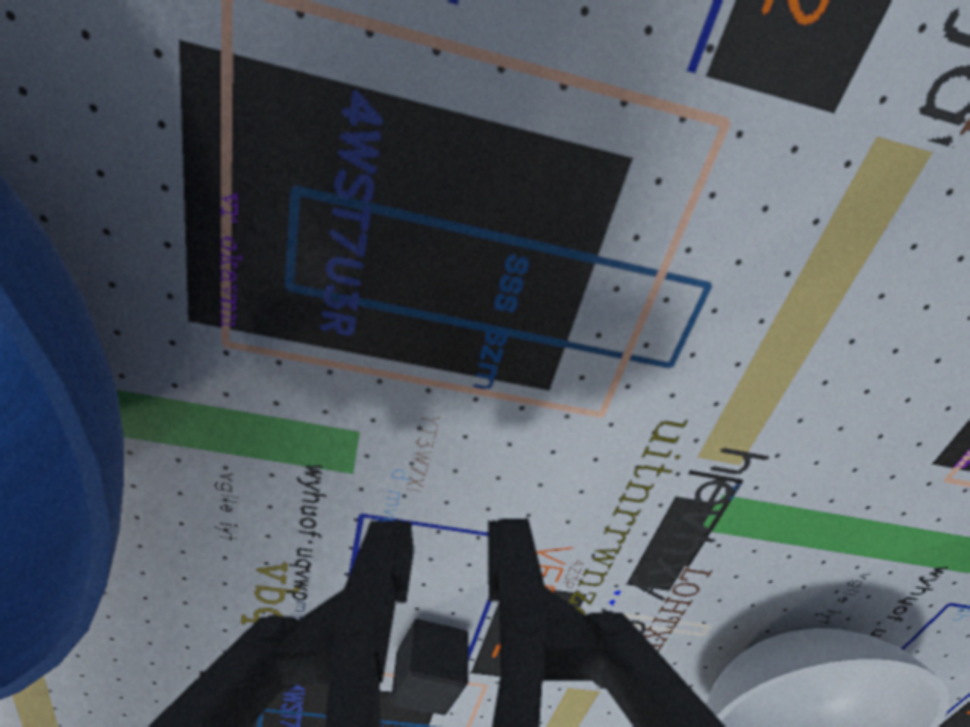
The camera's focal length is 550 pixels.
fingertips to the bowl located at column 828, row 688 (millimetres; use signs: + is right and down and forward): (147, 123, 37)
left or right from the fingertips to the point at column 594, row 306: right
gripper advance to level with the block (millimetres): 18
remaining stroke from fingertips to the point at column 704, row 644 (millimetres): 39
